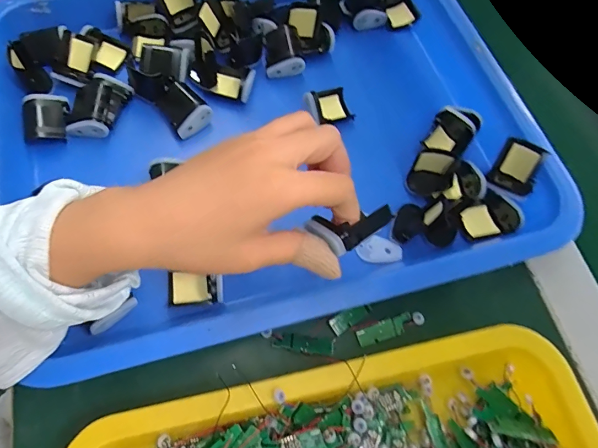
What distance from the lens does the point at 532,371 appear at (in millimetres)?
307

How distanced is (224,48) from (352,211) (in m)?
0.23

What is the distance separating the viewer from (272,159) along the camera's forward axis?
19.1 cm

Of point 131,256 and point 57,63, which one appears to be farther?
point 57,63

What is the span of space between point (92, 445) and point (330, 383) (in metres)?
0.15

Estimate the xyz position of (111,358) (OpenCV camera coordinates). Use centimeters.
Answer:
(-11.6, 8.3, 23.6)

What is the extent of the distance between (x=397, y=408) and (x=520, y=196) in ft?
0.64

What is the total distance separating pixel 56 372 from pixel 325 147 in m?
0.20

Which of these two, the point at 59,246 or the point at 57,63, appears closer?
the point at 59,246

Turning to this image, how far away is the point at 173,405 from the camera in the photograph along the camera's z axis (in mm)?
241

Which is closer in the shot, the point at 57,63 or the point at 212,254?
the point at 212,254

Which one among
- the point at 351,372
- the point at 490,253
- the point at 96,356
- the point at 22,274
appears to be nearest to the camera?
the point at 22,274

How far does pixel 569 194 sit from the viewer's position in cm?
33.6

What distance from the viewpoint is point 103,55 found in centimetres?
35.1

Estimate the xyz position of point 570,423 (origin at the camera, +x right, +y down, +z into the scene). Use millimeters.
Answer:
(170, 127, 289)

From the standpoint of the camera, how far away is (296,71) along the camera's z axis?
0.37m

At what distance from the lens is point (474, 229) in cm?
34.6

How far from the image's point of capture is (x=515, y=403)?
1.003 feet

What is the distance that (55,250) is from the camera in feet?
0.59

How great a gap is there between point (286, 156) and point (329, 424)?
17.5 cm

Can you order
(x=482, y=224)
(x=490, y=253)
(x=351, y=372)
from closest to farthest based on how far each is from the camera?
(x=351, y=372)
(x=490, y=253)
(x=482, y=224)

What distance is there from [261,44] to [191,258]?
258 mm

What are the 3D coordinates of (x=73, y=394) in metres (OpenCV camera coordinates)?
(-0.155, 0.117, 0.259)
